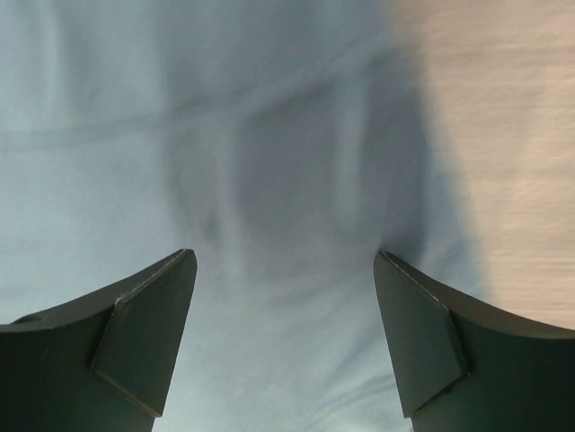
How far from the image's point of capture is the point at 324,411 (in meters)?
0.191

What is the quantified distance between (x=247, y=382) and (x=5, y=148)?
0.545 ft

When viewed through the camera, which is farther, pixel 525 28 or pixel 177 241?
pixel 177 241

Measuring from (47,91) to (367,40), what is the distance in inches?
5.21

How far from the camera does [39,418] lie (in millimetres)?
63

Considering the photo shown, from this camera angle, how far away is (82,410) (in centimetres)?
7.3

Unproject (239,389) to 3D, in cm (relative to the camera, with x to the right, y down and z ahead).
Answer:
(-2.8, 9.6, 19.5)

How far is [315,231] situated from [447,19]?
3.54 inches

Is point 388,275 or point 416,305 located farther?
point 388,275

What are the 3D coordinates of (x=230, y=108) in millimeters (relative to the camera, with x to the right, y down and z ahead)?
(-23, -42, 138)

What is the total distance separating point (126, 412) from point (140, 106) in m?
0.111

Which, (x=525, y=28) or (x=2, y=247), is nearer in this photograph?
(x=525, y=28)

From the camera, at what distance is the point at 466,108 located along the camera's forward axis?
123 millimetres

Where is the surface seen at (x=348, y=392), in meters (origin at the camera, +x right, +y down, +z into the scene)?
(0.031, 0.092, 0.183)

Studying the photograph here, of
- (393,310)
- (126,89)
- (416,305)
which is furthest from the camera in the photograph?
(126,89)

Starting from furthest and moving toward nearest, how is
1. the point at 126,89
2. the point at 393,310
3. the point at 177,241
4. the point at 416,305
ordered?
1. the point at 177,241
2. the point at 126,89
3. the point at 393,310
4. the point at 416,305

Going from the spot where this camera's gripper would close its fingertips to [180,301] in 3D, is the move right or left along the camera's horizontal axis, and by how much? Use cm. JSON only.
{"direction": "left", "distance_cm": 3.8}

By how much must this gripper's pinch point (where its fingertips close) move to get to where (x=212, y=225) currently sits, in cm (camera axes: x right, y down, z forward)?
(-3.2, -1.4, 0.9)

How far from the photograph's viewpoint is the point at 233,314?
0.576 feet

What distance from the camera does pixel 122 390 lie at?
8.6 cm

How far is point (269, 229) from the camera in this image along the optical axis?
0.154 m

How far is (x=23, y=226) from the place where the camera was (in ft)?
0.580

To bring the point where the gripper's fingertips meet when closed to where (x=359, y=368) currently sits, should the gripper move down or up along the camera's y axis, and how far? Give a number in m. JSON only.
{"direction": "down", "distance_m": 0.058}

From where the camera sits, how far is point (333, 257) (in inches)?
6.07

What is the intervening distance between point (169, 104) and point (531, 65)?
0.131 meters

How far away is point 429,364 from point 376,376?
0.310ft

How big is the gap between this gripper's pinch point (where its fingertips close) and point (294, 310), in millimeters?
34
